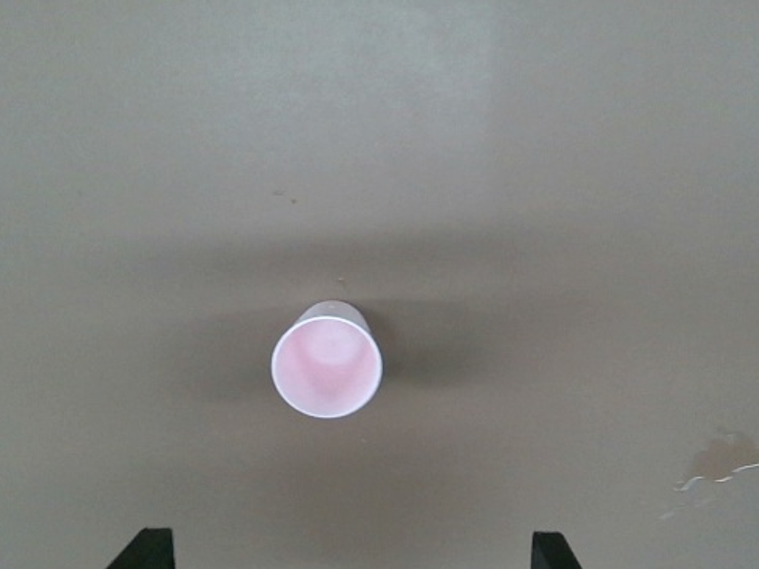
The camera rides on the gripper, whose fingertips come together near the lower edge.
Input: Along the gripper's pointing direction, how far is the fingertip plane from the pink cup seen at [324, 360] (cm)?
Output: 34.0 centimetres
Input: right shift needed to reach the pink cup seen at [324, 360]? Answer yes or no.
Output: no
